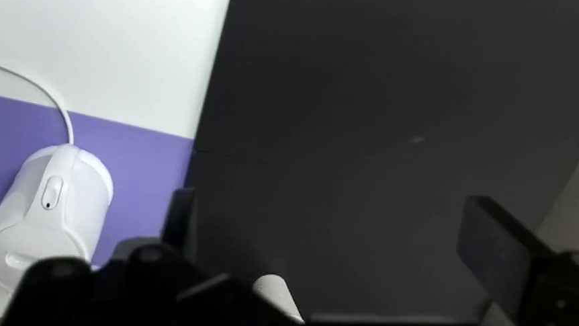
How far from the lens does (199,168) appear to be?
727 millimetres

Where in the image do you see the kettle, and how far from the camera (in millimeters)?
(35, 240), 522 millimeters

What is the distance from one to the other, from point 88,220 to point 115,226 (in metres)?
0.18

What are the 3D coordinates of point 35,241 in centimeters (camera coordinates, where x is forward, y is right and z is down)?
(52.3, -28.2, 8.8)

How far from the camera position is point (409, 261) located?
34.63 inches

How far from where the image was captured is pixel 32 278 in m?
0.10

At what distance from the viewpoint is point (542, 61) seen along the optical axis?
2.457 ft

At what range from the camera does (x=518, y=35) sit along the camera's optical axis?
28.48 inches

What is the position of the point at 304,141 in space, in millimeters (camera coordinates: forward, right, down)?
(737, 21, -32)

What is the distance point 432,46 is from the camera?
0.71m

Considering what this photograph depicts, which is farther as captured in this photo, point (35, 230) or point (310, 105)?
point (310, 105)

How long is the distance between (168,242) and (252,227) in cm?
67.4

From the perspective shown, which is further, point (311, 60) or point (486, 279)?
point (311, 60)

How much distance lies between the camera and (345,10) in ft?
2.17

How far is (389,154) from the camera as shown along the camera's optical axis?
77.5 centimetres

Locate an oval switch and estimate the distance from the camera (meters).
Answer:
(51, 192), 0.519 meters

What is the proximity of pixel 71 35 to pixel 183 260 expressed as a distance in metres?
0.59

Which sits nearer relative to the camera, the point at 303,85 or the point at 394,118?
the point at 303,85

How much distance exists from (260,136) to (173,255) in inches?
23.98
